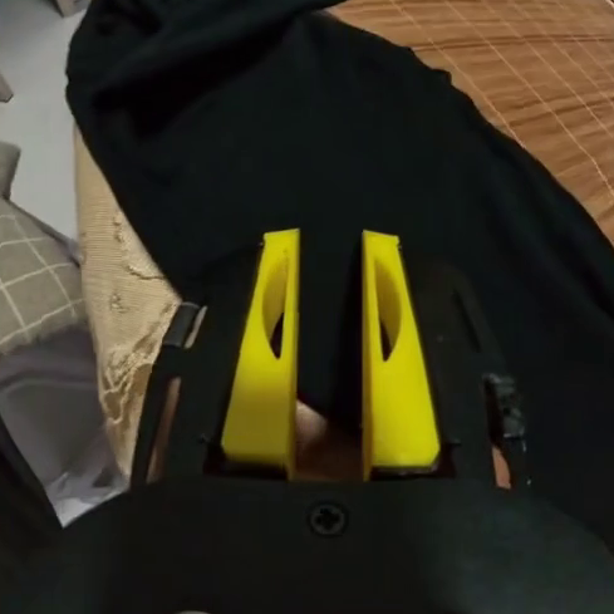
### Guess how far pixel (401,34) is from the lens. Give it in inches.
~11.1 inches

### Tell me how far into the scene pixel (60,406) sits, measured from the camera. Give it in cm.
~43.1 centimetres

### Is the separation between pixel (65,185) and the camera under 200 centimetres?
yes

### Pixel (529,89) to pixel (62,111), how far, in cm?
~146.7 centimetres

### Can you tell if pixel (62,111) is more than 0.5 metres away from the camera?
yes

